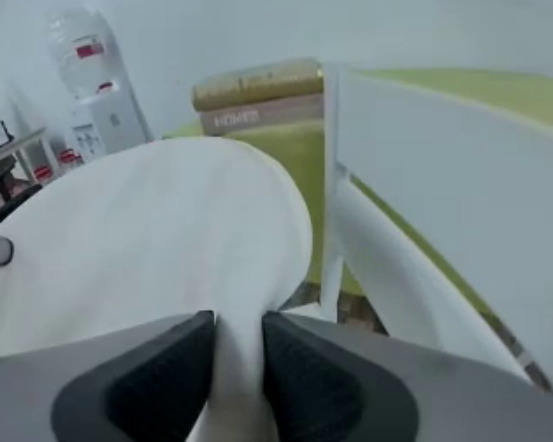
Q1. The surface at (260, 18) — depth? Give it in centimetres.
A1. 83.7

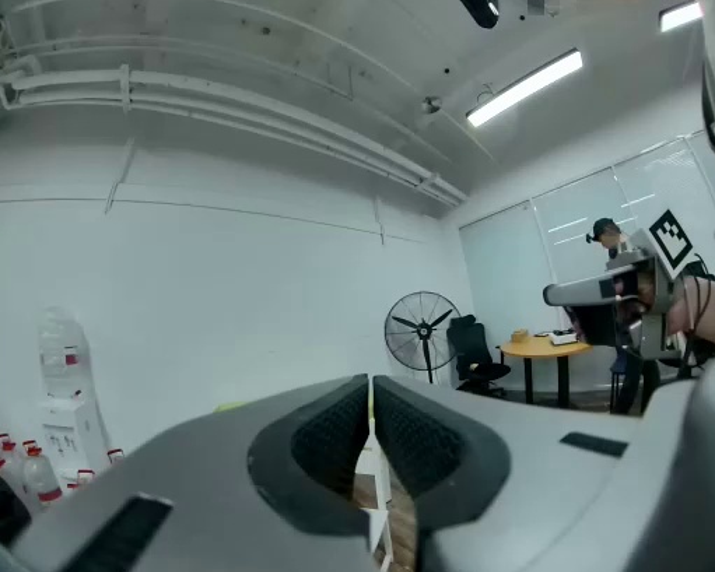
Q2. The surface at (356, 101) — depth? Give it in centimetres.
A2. 170.0

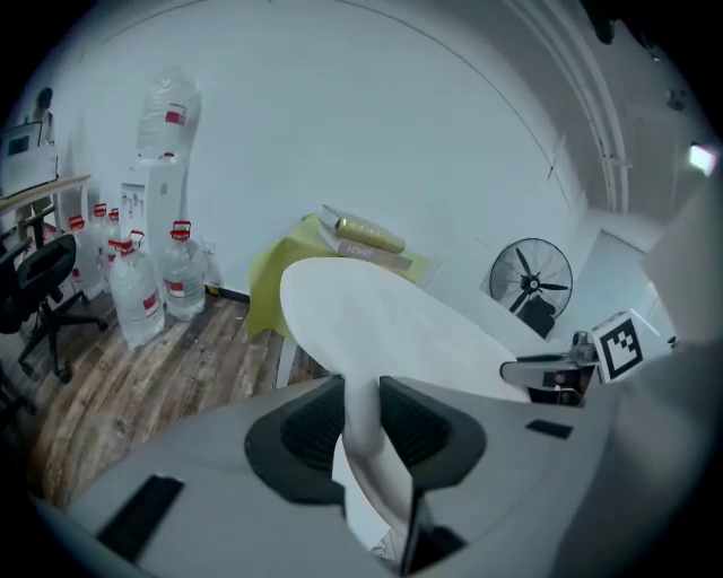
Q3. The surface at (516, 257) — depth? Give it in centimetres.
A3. 124.8

